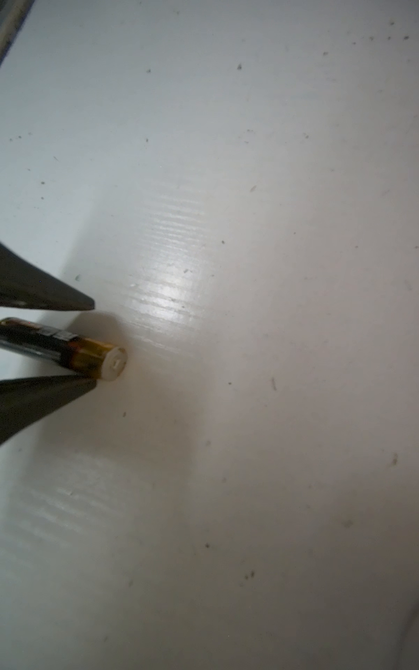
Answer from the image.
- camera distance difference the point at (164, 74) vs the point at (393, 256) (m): 0.03
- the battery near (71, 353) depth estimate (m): 0.09
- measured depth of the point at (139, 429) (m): 0.09
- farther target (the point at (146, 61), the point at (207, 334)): point at (146, 61)
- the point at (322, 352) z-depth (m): 0.09
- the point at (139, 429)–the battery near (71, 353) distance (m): 0.04
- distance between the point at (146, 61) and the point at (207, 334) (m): 0.14
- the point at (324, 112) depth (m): 0.10
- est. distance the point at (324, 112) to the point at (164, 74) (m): 0.08
